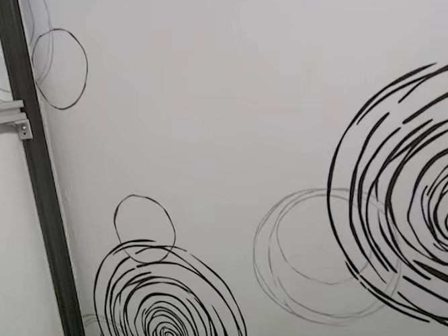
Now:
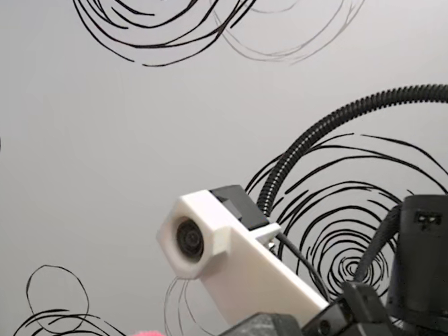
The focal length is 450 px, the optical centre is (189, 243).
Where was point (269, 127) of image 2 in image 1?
[390, 44]
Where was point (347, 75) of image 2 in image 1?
out of view
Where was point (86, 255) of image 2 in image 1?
[174, 186]
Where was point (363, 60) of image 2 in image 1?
out of view
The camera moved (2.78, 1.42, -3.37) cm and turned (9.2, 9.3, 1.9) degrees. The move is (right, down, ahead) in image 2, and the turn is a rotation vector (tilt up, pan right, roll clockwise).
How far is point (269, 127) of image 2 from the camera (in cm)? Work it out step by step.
Match in image 1: (390, 44)
Lens distortion: small, but non-square pixels can throw off triangulation
Depth: about 60.8 cm
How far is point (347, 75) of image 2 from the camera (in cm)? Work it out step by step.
Match in image 1: out of view, so can't triangulate
Depth: about 56.8 cm
